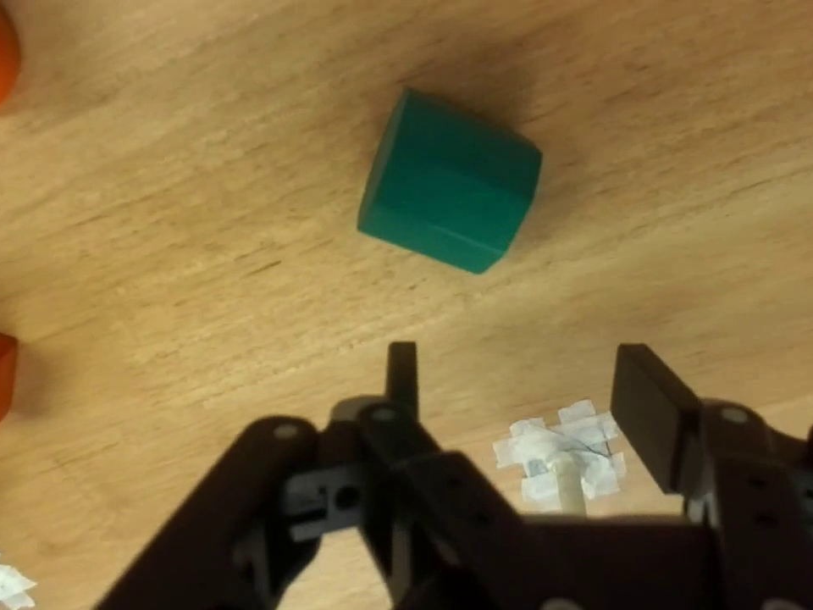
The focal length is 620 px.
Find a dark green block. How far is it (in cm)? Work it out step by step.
Pixel: (455, 174)
Edges: (426, 254), (476, 118)
Size in the image = sqrt((476 - 426)^2 + (254 - 118)^2) = 145 px
True size: about 3.7 cm
Distance from the camera = focal length * true size / size in the image = 620 * 3.7 / 145 = 15.8 cm
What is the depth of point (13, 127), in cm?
17.8
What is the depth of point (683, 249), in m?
0.200
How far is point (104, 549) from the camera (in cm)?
25.6
